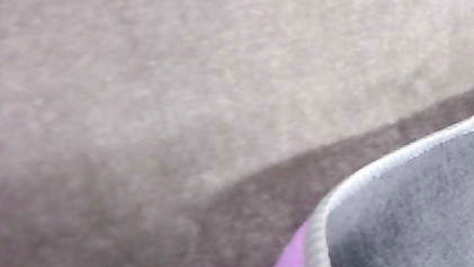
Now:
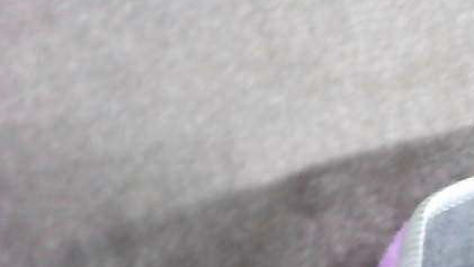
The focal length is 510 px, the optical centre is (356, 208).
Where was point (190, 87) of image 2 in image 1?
[35, 81]
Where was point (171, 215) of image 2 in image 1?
[17, 225]
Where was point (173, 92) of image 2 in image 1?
[15, 88]
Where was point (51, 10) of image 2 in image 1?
out of view
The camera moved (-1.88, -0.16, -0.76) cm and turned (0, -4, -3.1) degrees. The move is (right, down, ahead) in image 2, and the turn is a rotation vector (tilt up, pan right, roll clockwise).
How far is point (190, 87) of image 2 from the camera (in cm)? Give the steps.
Same point in image 1: (35, 81)
Lens distortion: small
Without the rotation = (35, 81) rotated by (0, 4, 3.1) degrees = (90, 70)
Shift in x = 90 - 190 = -100 px
Pixels from centre = 90 - 356 = -266 px
Depth = (focal length * move right - pixels from centre * move ahead) / shift = (510 * (-1.88) - (-266) * (-0.76)) / (-100) = (-958.8 - 202.16) / (-100) = -1160.96 / (-100) = 11.6 cm
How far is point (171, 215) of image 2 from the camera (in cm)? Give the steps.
Same point in image 1: (17, 225)
Lens distortion: small
Without the rotation = (17, 225) rotated by (0, 4, 3.1) degrees = (66, 208)
Shift in x = 66 - 171 = -105 px
Pixels from centre = 66 - 356 = -290 px
Depth = (focal length * move right - pixels from centre * move ahead) / shift = (510 * (-1.88) - (-290) * (-0.76)) / (-105) = (-958.8 - 220.4) / (-105) = -1179.2 / (-105) = 11.2 cm
